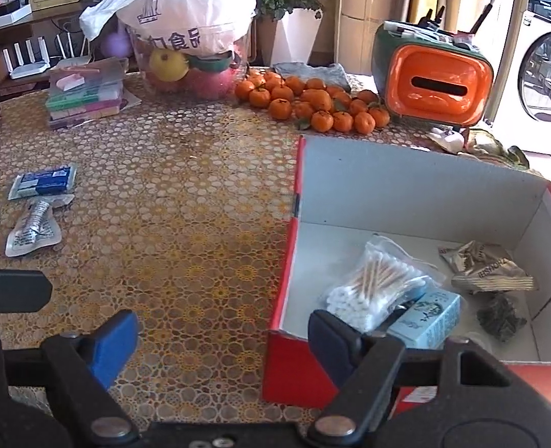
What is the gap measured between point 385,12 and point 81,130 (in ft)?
4.729

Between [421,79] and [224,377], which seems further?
[421,79]

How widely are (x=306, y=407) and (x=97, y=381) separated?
0.240m

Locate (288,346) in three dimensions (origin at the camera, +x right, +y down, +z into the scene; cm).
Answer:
(0.8, 6.6, 20.1)

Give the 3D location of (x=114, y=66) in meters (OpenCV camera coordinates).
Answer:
(-0.301, -0.306, 0.639)

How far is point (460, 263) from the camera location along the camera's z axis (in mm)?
367

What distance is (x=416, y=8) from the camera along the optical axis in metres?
1.260

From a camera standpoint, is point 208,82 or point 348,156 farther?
point 208,82

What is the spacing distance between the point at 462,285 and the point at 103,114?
0.584 meters

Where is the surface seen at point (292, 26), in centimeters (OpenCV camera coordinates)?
(10.2, -89.4, 157.6)

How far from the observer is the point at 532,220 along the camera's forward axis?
1.180 feet

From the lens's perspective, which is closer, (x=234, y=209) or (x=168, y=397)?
(x=168, y=397)

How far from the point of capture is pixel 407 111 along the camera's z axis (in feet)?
1.897

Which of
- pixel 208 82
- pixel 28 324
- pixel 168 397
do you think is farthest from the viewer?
pixel 208 82

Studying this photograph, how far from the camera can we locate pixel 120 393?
0.264 m

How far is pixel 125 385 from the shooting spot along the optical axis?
26.9 cm

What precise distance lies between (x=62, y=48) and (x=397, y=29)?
1877 mm

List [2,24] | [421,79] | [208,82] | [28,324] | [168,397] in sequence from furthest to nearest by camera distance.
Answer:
1. [2,24]
2. [208,82]
3. [421,79]
4. [28,324]
5. [168,397]

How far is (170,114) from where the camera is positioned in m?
0.589

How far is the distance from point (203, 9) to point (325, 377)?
0.510 meters

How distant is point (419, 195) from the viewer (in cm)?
37.0

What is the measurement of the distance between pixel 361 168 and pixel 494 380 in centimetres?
30.3

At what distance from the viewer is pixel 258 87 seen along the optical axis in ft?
2.011
